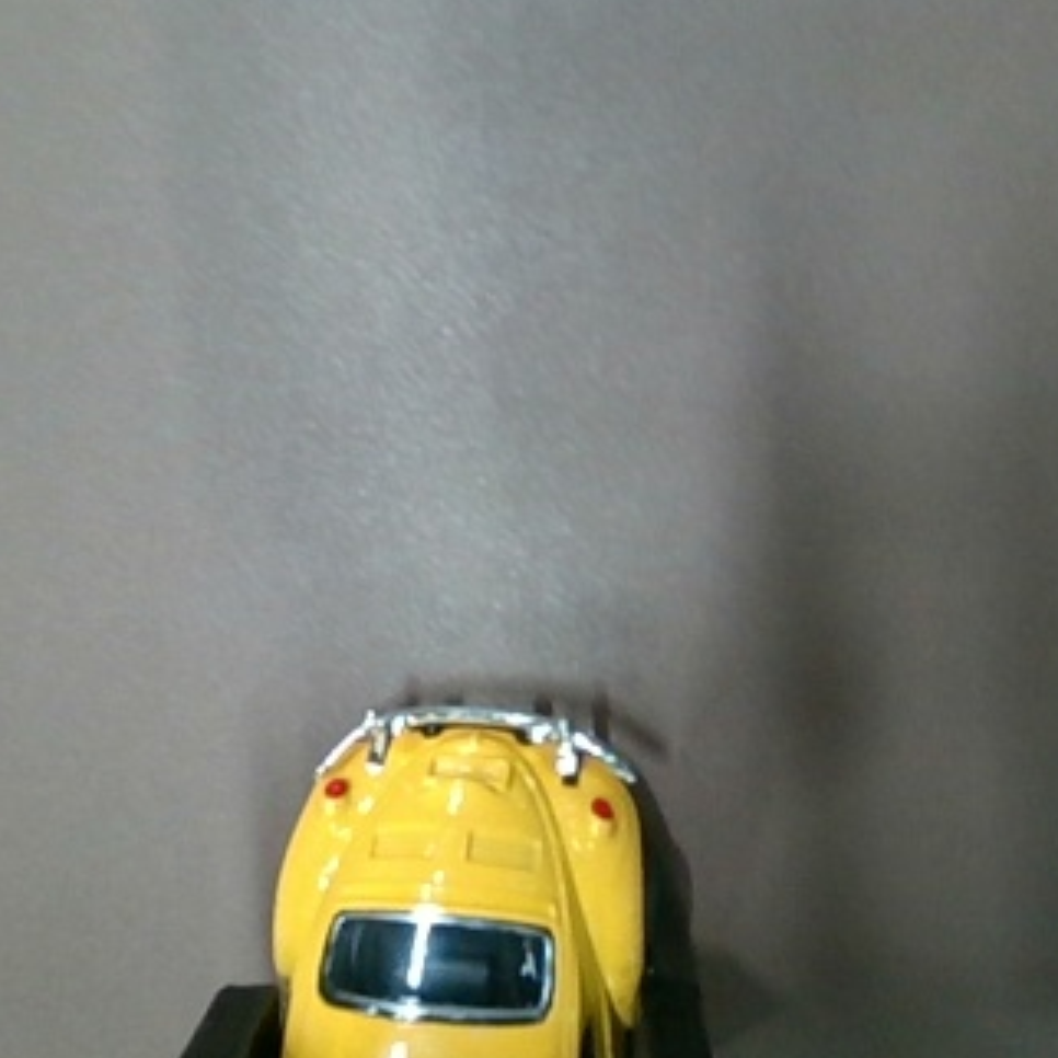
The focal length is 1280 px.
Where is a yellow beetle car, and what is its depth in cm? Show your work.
Position in the image: (461, 898)
Opposite edges: (283, 1024), (628, 1027)
Size in pixels = sqrt((628 - 283)^2 + (1027 - 1024)^2) = 345 px
Actual size: about 3.9 cm
Depth = focal length * actual size / size in pixels = 1280 * 3.9 / 345 = 14.5 cm
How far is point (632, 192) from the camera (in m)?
0.15
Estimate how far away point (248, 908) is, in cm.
17.3
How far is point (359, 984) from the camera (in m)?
0.14
